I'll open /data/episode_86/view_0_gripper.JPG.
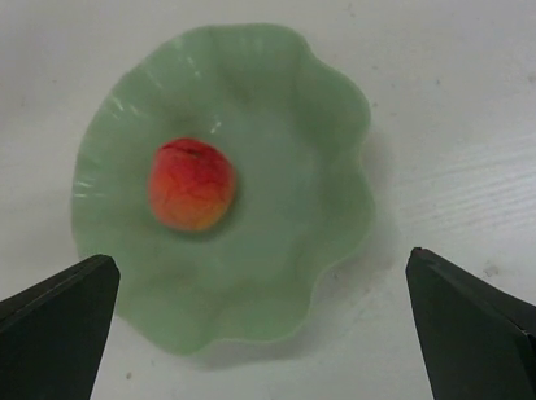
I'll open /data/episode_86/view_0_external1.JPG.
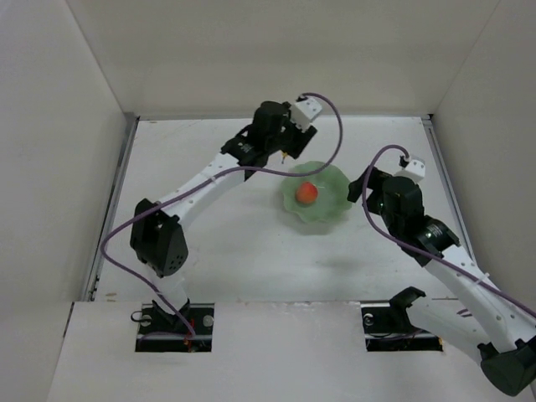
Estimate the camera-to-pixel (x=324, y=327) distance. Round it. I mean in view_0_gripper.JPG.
35 cm

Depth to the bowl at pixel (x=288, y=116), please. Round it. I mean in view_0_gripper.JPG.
38 cm

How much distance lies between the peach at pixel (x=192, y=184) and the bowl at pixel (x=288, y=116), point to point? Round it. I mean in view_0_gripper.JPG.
9 cm

